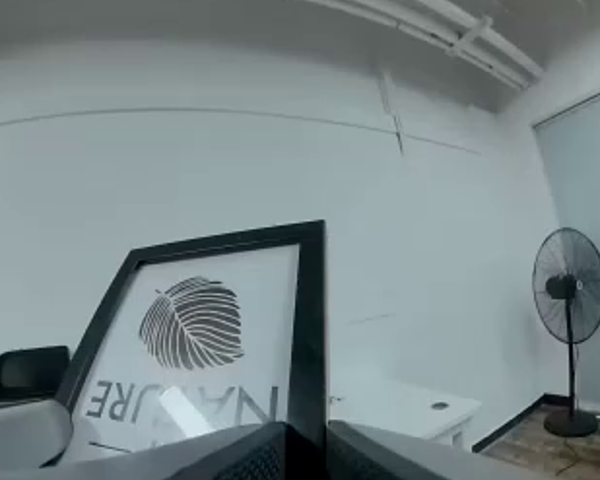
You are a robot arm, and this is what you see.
<question>What's the z-distance of the spot at (x=387, y=115) from the camera?
[A] 3.0 m
[B] 1.9 m</question>
<answer>B</answer>
<question>Estimate depth: the spot at (x=533, y=331).
[A] 1.4 m
[B] 2.0 m</question>
<answer>B</answer>
<question>Find the distance between the spot at (x=492, y=150) and the camera.
[A] 4.1 m
[B] 1.4 m
[C] 2.4 m</question>
<answer>C</answer>
<question>Say whether the spot at (x=193, y=300) sits closer to the lens than the spot at (x=455, y=317) does.
[A] No
[B] Yes</question>
<answer>B</answer>
<question>how far away is the spot at (x=362, y=22) from the camera in this shot
[A] 6.8 m
[B] 12.2 m
[C] 2.2 m
[D] 3.8 m</question>
<answer>C</answer>
<question>Find the real distance, not the image one, between the spot at (x=533, y=331) and the spot at (x=492, y=150).
[A] 1.6 m
[B] 2.3 m</question>
<answer>A</answer>
